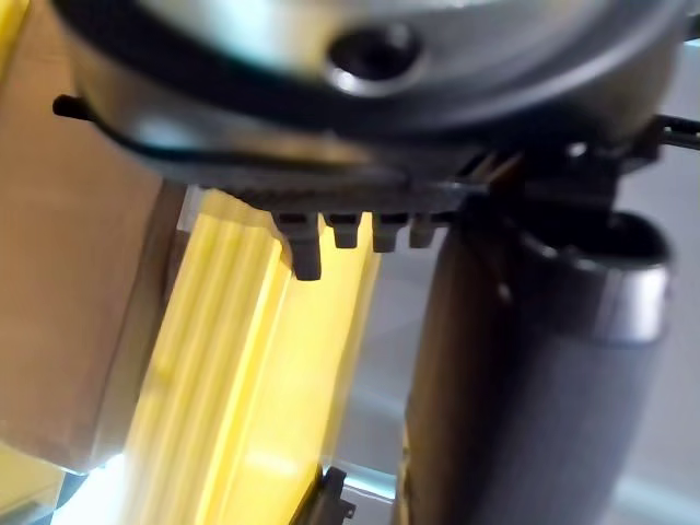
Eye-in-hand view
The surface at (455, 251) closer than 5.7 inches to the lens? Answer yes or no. yes
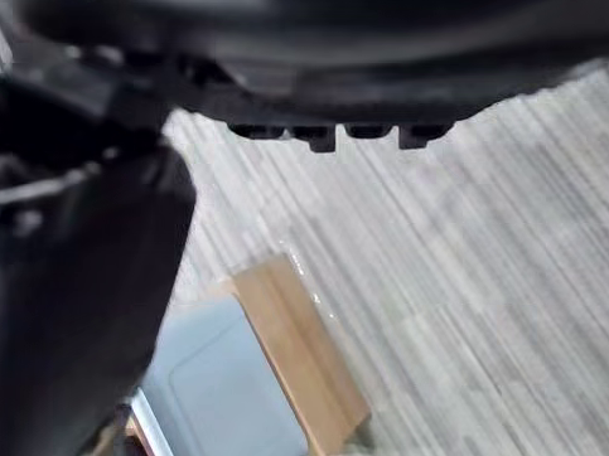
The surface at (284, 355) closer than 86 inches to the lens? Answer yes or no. yes
